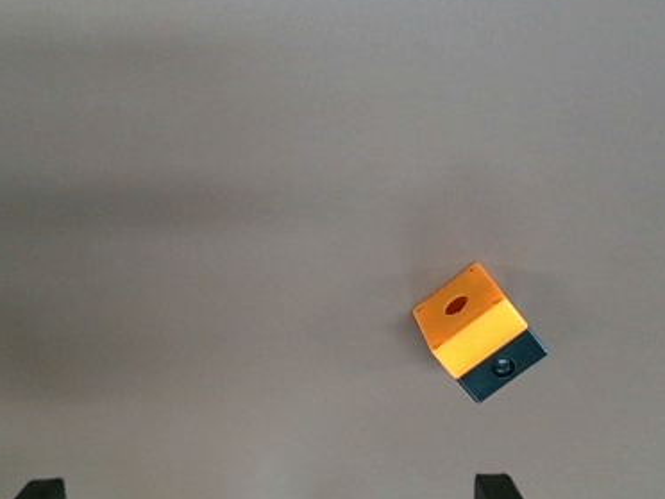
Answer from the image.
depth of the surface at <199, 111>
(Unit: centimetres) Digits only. 52.6
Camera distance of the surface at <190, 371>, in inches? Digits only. 24.0
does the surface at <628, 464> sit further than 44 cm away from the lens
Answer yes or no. yes
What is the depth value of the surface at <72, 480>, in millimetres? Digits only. 639
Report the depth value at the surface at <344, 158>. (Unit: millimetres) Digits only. 550
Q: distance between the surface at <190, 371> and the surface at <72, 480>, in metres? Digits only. 0.161
